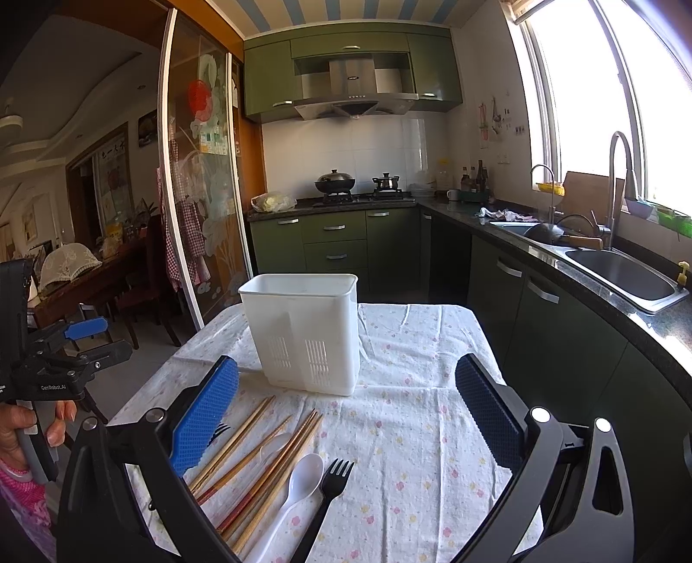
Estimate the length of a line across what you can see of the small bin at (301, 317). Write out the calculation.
Physical size ~ 16.2 cm
Edges: (299, 273), (299, 389)
Size in pixels = 389 - 273 = 116 px
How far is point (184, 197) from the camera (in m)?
1.131
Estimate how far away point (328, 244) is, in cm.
194.8
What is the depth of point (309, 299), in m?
0.288
